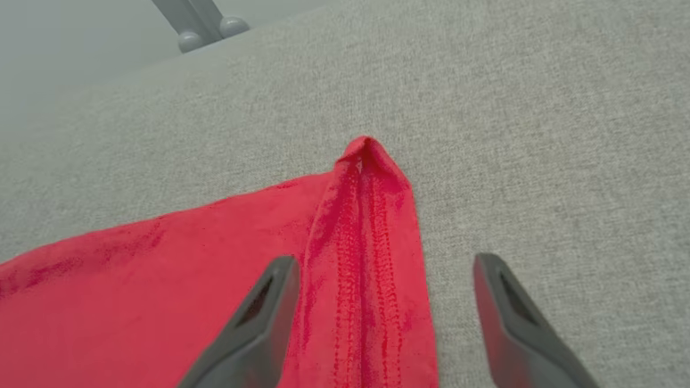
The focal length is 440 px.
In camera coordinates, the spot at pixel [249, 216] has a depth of 196 millimeters.
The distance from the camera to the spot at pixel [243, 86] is 275 millimeters.
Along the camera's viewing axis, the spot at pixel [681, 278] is 129 millimeters out.
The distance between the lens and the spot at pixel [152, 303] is 189 millimeters.
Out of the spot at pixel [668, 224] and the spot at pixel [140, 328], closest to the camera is the spot at pixel [668, 224].
